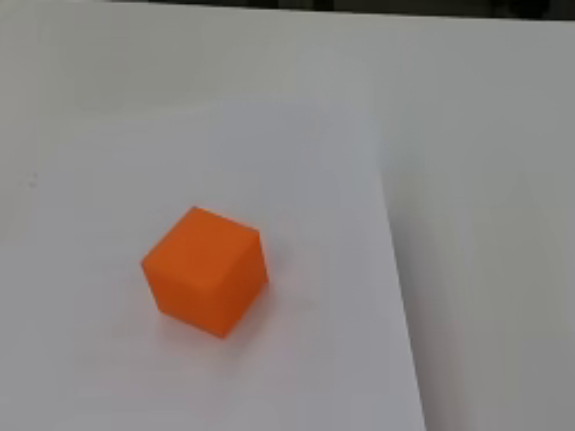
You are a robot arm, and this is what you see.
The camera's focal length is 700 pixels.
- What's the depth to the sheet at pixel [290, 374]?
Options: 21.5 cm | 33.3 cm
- 33.3 cm
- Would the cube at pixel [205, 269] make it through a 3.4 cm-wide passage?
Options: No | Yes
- No
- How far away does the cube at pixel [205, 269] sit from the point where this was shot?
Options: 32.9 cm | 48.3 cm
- 32.9 cm
